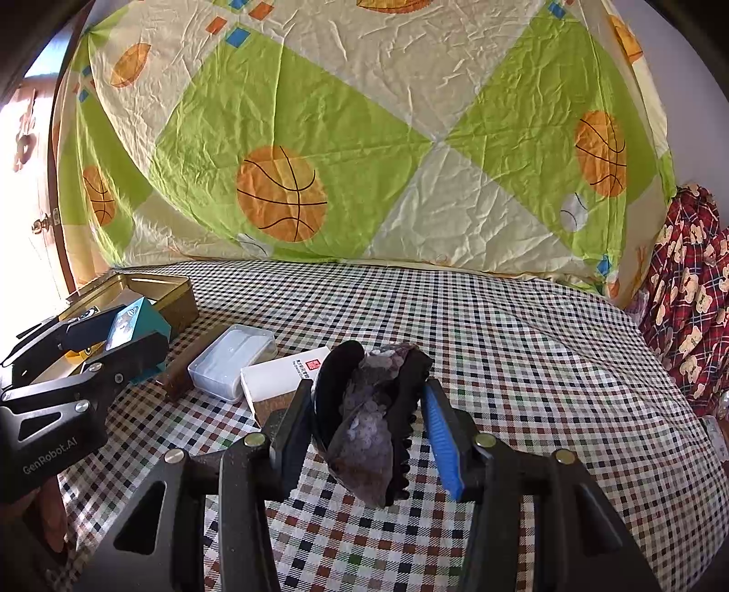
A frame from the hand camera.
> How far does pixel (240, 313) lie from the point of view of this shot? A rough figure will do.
13 in
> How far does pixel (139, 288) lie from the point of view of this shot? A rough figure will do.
13 in
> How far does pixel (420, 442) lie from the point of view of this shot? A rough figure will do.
7 in
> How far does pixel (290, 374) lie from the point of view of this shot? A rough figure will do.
8 in
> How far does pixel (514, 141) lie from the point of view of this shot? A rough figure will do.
12 in
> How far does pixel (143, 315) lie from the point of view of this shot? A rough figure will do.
5 in
